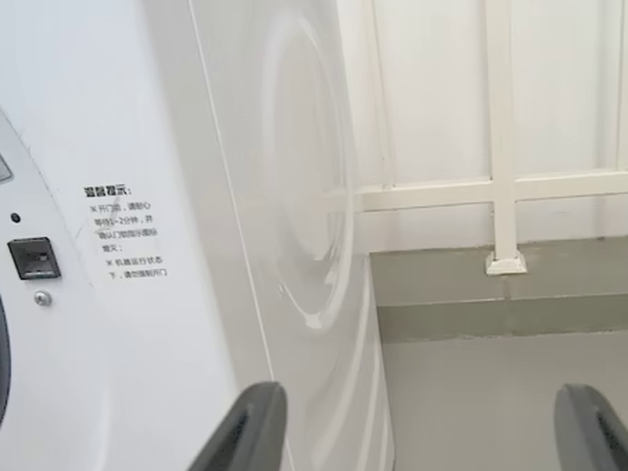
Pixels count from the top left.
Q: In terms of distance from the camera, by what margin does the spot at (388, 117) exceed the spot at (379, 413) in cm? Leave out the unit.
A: 37.4
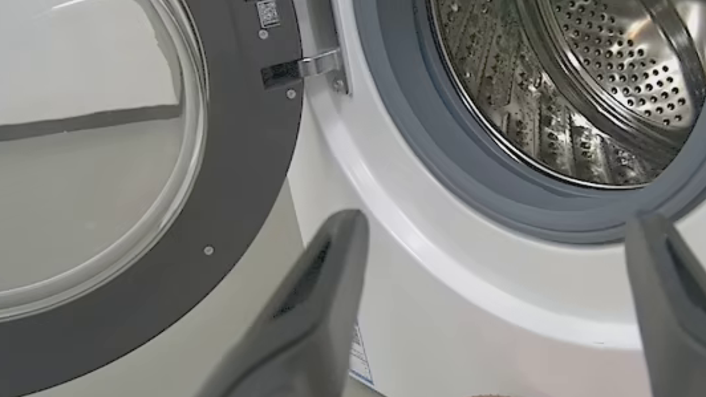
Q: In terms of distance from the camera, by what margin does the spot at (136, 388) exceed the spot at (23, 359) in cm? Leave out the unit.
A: 34.2
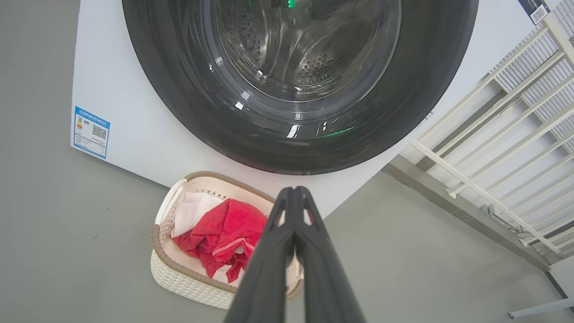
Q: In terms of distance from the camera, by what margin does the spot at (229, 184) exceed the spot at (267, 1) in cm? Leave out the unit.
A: 16.3
